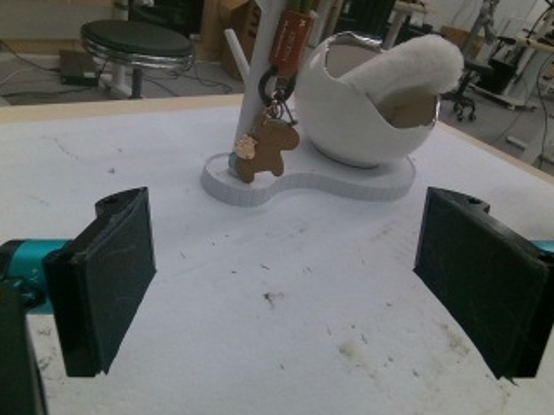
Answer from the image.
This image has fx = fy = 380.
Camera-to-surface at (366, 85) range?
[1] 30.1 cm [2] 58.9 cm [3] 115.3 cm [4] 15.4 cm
1
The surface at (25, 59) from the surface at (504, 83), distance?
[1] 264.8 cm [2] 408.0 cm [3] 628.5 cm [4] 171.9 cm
2
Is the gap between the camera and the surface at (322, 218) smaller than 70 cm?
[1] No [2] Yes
2
